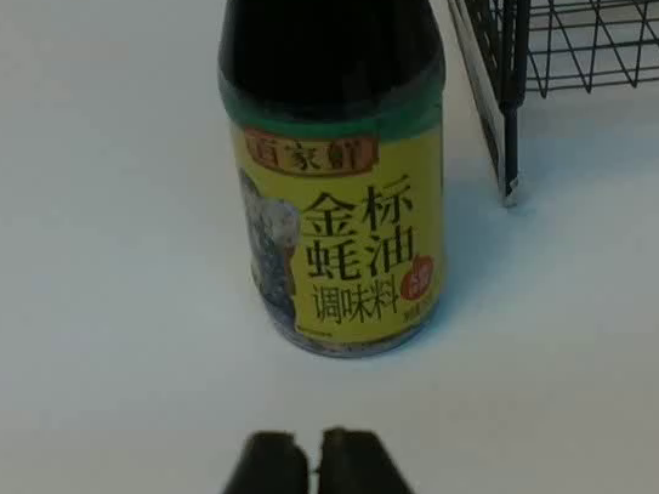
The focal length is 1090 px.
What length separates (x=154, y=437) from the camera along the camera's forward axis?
277mm

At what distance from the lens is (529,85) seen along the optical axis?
1.267 feet

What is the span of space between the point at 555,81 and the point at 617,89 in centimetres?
2.1

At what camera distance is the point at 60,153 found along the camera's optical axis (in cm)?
37.1

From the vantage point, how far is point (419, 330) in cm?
29.7

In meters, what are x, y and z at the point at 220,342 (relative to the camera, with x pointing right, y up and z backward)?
(-0.030, -0.026, -0.300)

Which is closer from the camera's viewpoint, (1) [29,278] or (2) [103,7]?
(1) [29,278]

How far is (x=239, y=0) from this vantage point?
241 mm

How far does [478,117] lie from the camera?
373 millimetres

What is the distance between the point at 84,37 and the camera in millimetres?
429

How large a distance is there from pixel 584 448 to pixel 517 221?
86 mm

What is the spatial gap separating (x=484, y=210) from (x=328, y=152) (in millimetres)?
101

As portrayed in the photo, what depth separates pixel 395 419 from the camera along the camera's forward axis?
0.911 ft

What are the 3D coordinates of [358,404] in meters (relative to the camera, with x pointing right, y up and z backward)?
(0.007, -0.041, -0.282)

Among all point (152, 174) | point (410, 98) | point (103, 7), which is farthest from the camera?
point (103, 7)

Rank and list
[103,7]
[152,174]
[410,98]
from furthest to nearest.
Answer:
[103,7]
[152,174]
[410,98]

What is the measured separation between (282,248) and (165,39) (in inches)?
7.07

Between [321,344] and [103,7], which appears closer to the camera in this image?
[321,344]

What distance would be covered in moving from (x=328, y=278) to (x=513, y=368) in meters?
0.06

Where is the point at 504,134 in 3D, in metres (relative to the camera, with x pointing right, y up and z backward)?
(0.051, 0.033, -0.323)

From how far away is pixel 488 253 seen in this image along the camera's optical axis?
1.057 ft

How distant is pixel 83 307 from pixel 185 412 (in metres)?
0.05
